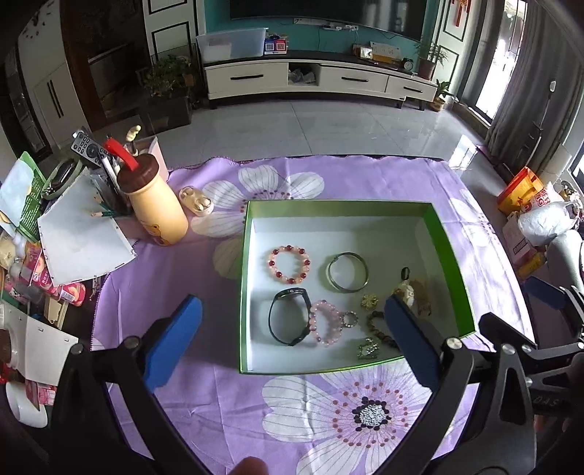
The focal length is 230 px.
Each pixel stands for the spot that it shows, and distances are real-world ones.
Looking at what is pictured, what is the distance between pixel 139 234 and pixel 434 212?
1.549ft

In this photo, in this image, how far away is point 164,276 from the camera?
0.294 meters

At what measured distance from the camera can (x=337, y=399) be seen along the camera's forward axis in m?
0.212

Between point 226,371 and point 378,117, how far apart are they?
1874 millimetres

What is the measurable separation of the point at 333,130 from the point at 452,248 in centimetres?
129.8

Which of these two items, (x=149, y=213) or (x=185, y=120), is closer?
(x=149, y=213)

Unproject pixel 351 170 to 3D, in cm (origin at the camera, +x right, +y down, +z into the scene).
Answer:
(12.2, -12.8, 44.1)

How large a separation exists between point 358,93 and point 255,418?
6.620 ft

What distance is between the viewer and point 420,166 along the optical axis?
18.55 inches

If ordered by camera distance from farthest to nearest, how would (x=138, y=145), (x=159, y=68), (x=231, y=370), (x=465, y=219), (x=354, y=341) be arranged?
(x=159, y=68) > (x=465, y=219) > (x=138, y=145) > (x=354, y=341) > (x=231, y=370)

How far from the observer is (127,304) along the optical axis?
26.0 cm

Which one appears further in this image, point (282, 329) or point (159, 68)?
point (159, 68)

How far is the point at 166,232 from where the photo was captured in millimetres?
303

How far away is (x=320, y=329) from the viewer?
26.3cm

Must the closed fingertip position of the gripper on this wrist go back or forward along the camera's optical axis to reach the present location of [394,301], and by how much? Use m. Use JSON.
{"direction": "back", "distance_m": 0.031}

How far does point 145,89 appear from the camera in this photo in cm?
119.6

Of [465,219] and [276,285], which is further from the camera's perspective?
[465,219]

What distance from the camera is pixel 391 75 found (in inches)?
55.39

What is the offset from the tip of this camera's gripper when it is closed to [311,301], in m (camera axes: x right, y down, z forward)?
(0.026, 0.056, 0.155)

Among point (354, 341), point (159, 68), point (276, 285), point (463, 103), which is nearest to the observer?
point (354, 341)

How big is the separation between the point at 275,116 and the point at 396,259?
1.433m

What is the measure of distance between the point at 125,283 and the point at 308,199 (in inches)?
12.33

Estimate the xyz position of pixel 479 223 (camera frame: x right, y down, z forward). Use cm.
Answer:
(42.5, -1.9, 37.8)

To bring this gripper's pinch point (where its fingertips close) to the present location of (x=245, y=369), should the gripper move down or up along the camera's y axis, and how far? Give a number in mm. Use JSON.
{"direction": "down", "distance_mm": 95}

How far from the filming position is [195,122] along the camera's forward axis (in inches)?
55.25

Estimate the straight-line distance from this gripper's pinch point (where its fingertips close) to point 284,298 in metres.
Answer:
0.162

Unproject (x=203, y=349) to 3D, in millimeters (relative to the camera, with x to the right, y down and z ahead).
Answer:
(-113, 149, 241)
